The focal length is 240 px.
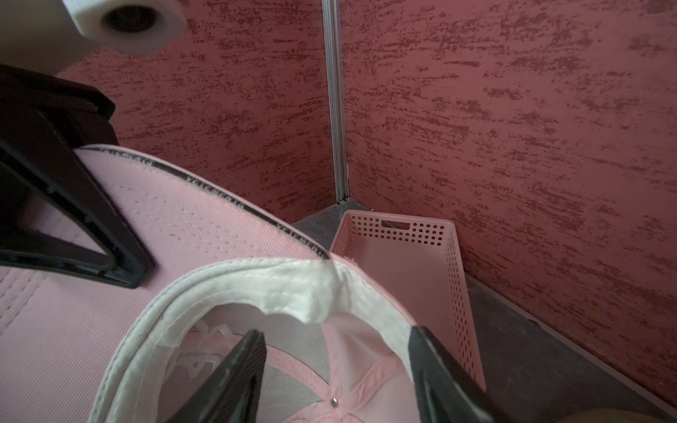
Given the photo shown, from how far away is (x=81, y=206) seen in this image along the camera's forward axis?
0.316 ft

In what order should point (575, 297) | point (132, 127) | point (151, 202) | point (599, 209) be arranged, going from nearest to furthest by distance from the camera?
1. point (151, 202)
2. point (599, 209)
3. point (575, 297)
4. point (132, 127)

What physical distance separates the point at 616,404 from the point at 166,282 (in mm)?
560

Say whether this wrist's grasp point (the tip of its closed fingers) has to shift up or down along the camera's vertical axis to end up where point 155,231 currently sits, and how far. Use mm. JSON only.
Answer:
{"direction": "up", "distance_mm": 40}

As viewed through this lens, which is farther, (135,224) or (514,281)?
(514,281)

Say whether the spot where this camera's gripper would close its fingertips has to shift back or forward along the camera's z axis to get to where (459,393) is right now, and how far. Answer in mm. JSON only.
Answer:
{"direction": "back", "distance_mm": 34}

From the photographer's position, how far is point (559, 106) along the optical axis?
0.324 meters

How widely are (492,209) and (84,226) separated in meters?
0.536

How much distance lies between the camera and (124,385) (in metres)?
0.111

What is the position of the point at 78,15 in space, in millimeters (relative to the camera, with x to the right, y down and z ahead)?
(-91, -63, 84)

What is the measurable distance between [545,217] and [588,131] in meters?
0.131

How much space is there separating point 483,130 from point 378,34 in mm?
303

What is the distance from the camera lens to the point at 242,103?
0.575 m

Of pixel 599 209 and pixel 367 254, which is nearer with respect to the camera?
pixel 599 209

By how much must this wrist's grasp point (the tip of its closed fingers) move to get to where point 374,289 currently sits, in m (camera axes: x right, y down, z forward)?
(0.017, -0.018, 0.006)

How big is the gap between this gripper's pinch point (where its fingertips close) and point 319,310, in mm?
14

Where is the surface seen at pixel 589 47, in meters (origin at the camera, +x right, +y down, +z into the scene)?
(0.307, -0.179, 0.284)

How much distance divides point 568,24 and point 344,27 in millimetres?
459

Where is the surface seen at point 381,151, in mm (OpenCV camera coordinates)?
(129, -142, 648)

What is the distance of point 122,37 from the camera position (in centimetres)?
10.1

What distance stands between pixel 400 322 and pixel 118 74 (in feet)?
1.990

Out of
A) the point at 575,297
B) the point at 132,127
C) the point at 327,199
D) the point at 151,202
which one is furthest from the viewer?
the point at 327,199

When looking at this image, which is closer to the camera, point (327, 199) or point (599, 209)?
point (599, 209)

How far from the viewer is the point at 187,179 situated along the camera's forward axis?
10.2 centimetres

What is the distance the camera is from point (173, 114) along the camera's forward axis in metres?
0.506

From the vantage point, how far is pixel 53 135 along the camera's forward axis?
10.0 centimetres

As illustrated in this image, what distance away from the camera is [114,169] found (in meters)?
0.106
